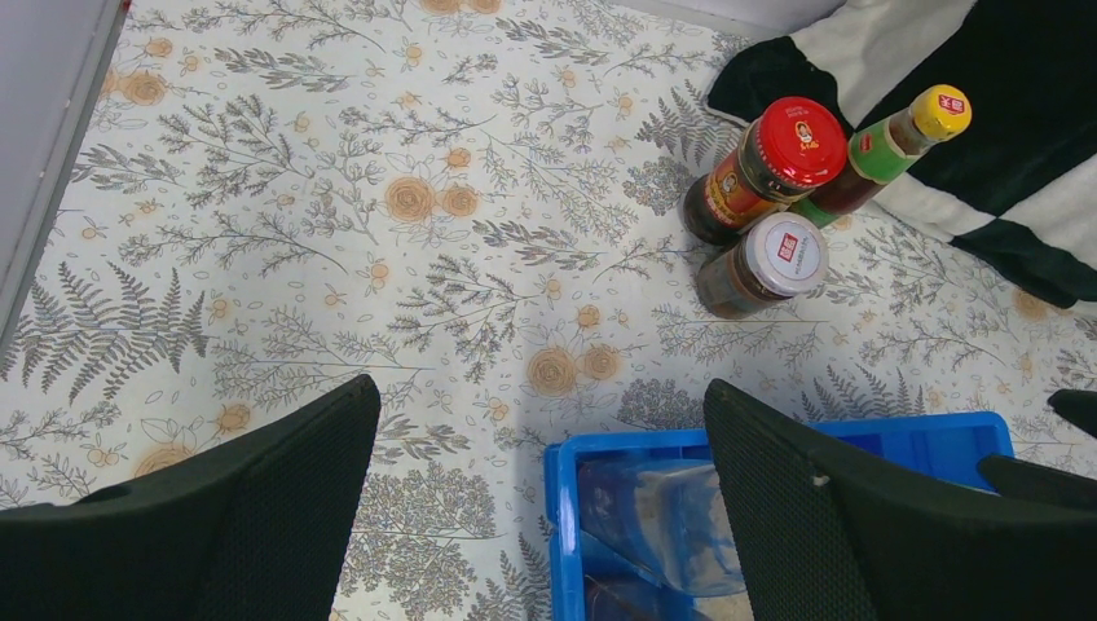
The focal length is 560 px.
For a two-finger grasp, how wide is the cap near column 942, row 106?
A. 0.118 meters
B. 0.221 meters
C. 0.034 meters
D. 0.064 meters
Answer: C
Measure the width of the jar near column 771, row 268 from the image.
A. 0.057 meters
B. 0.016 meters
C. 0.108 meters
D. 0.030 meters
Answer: A
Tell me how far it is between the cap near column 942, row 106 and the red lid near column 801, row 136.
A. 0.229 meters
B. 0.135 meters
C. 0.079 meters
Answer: C
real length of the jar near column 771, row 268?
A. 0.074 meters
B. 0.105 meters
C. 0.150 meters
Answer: B
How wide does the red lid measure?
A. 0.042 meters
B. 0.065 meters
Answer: B
